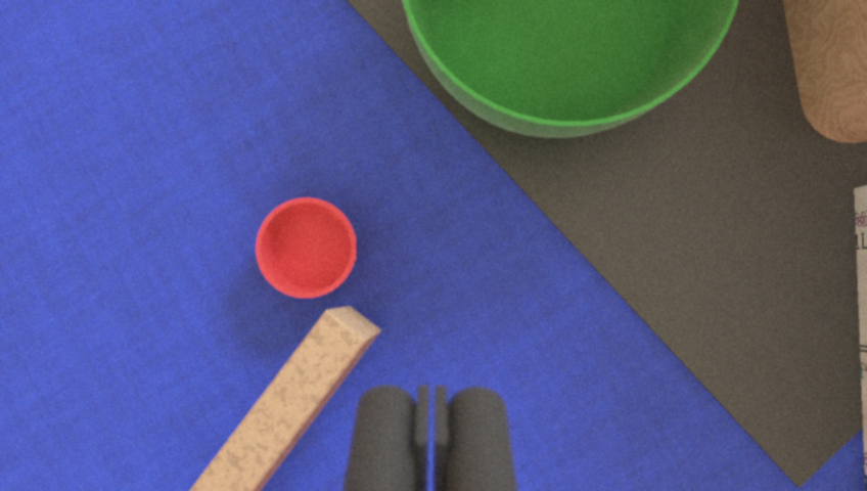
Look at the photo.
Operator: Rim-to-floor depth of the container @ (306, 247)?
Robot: 1.6 centimetres
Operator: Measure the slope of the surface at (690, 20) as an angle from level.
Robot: 78 degrees
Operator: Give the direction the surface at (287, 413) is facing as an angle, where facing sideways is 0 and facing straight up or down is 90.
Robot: 90 degrees
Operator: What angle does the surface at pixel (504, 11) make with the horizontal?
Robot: 0 degrees
